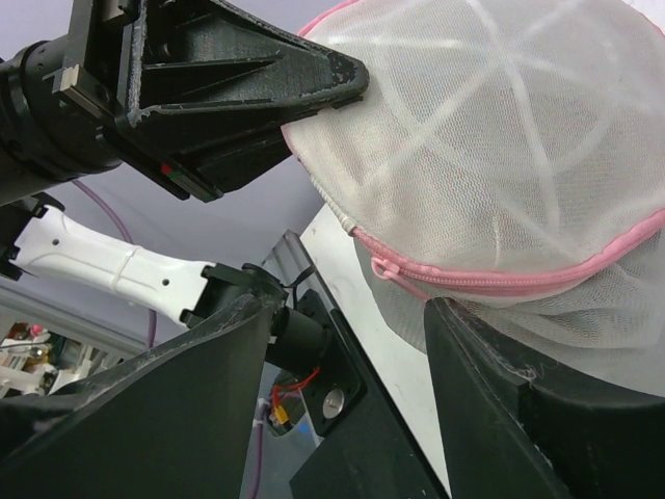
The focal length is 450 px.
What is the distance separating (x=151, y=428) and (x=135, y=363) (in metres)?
0.03

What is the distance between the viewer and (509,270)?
0.14 m

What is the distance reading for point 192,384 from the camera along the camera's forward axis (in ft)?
0.27

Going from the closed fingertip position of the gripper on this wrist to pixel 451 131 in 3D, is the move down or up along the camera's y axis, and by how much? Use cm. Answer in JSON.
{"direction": "up", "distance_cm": 5.7}

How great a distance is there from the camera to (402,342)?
42.1 centimetres

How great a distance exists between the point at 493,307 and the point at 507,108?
6.7cm

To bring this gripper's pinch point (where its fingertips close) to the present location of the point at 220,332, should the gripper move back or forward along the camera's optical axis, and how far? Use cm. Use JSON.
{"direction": "back", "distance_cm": 4.2}

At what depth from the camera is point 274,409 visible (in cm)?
49.5

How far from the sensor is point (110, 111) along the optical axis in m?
0.16

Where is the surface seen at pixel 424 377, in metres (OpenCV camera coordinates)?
(0.079, 0.109, 0.380)

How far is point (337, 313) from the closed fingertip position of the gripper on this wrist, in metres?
0.38

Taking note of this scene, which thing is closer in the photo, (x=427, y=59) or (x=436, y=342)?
(x=436, y=342)

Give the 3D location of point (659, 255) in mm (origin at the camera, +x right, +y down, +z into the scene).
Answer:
(127, 2, 168)

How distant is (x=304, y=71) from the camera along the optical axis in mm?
160

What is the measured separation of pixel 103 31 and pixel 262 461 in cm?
45.4

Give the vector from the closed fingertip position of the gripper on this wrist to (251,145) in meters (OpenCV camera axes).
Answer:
(-0.035, -0.058, 0.026)

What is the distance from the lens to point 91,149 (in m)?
0.20

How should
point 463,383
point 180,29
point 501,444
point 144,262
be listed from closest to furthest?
point 501,444 < point 463,383 < point 180,29 < point 144,262

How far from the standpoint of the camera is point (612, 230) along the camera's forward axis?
5.77 inches

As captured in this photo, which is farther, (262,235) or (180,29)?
(262,235)

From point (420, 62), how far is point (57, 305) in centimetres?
71.7

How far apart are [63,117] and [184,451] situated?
16.2 cm

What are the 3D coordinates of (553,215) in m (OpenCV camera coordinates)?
(0.072, -0.011, 0.142)

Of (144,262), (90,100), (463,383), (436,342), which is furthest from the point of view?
(144,262)

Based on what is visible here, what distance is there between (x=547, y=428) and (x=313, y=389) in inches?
17.45

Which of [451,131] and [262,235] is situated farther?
[262,235]

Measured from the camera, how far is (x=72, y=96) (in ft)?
0.49
